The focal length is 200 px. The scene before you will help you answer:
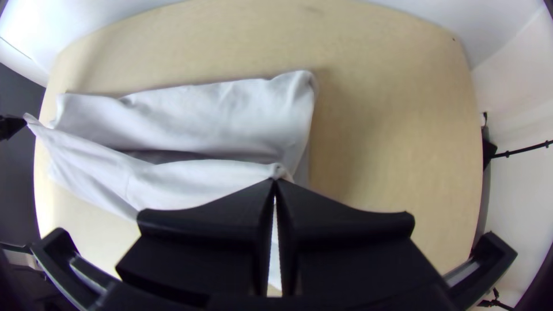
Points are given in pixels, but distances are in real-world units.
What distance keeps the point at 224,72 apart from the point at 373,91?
19.1 centimetres

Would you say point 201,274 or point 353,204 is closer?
point 201,274

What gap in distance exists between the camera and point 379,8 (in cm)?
25.1

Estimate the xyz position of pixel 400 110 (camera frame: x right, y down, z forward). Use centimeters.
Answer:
(15.9, -2.7, 21.6)

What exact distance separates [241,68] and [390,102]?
0.196m

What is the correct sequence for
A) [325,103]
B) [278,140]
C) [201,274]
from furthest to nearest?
[325,103] → [278,140] → [201,274]

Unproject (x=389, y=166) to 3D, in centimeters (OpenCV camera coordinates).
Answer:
(13.4, 4.1, 20.4)

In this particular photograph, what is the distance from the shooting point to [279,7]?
26.0 cm

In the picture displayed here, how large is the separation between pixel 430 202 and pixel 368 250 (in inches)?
9.68

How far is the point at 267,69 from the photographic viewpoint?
0.239 metres

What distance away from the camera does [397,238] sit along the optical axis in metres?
0.037

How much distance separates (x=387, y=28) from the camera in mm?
242

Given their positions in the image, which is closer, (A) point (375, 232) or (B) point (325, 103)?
(A) point (375, 232)

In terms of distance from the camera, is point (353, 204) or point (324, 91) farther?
point (324, 91)

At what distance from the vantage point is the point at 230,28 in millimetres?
258

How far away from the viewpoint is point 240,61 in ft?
0.800

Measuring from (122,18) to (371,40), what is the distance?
0.527 metres

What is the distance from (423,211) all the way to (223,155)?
25.8 centimetres

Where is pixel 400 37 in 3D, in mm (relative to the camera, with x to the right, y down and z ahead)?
(195, -147, 237)

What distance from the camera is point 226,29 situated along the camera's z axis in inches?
10.15

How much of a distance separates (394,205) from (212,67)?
291mm

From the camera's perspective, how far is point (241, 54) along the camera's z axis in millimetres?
246

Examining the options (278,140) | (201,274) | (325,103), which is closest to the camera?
(201,274)
